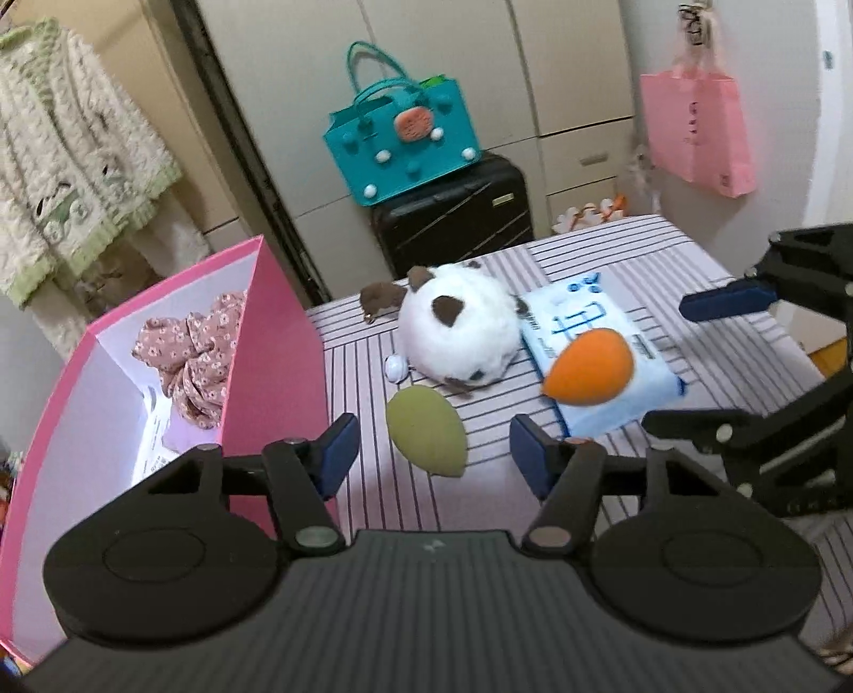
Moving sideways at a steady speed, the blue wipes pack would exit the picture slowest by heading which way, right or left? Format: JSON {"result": "left"}
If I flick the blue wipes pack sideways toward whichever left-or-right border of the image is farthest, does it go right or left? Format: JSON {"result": "left"}
